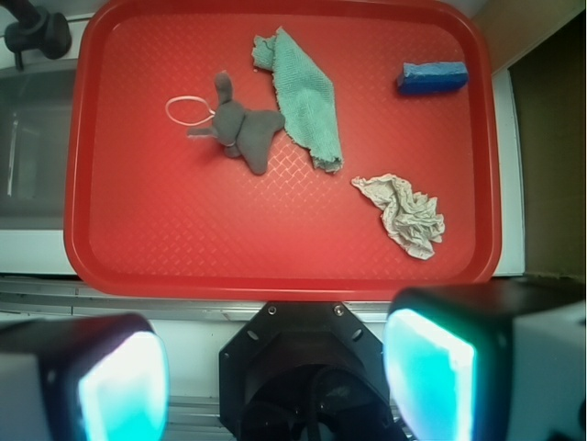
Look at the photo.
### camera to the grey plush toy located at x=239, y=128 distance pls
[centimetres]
26.9 cm

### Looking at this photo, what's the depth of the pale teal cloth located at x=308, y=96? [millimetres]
290 mm

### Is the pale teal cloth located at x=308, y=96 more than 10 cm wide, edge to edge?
No

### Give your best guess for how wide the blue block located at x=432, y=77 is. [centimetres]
3.0 cm

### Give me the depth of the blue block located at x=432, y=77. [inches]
11.0 in

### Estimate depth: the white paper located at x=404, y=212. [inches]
10.8 in

